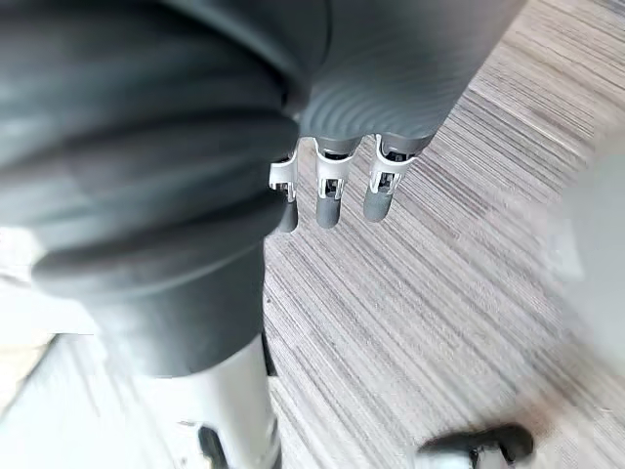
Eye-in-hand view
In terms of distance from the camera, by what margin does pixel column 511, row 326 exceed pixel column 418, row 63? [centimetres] About 41.2 centimetres.
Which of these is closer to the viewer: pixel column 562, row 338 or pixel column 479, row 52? Looks like pixel column 479, row 52.
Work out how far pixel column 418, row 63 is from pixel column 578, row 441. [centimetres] Looks like 62.5 centimetres.
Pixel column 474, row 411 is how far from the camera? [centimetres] The camera is 49.2 centimetres from pixel column 474, row 411.
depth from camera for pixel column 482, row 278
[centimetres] That's 50.3 centimetres.
